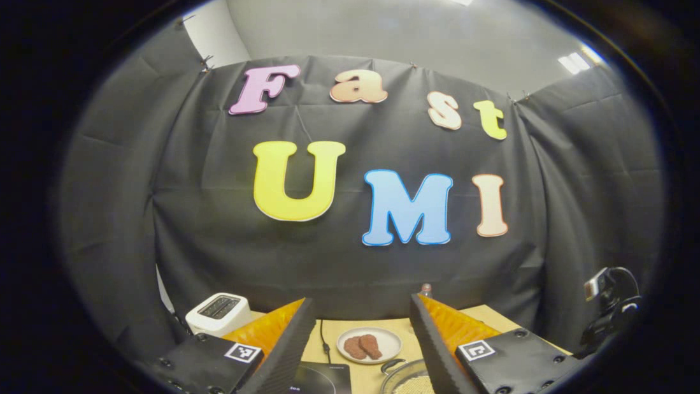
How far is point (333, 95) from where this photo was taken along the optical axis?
79.4 centimetres

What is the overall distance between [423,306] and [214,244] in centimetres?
74.5

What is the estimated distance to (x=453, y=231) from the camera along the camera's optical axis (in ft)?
2.284

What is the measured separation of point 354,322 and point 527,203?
3.548 feet

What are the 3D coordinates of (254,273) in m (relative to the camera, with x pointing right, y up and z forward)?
(-0.346, -0.305, 0.623)

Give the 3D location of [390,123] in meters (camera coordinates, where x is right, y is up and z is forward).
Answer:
(0.165, 0.348, 0.781)

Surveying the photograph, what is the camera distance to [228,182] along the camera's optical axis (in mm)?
644

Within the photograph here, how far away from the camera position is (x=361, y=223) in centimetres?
67.7

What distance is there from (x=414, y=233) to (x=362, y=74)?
2.922ft

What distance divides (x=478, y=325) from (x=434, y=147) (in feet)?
2.707

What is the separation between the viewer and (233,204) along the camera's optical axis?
0.636 metres

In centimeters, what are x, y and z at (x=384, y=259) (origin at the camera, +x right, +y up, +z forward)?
(11.8, -24.5, 66.2)

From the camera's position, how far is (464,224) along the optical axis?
2.323 feet

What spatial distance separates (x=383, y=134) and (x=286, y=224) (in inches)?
20.57

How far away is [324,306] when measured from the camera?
2.114 ft

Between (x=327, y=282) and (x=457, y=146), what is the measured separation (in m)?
0.840

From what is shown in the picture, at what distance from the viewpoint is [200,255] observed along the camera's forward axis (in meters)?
0.592

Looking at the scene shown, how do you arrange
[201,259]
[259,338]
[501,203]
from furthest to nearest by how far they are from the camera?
[501,203] → [201,259] → [259,338]

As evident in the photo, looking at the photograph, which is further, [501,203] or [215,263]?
[501,203]

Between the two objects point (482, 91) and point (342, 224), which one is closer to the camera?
point (342, 224)

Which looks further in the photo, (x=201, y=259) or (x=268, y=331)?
(x=201, y=259)

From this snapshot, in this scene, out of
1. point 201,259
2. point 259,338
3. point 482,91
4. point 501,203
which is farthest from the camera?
point 482,91

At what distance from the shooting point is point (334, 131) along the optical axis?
29.16 inches
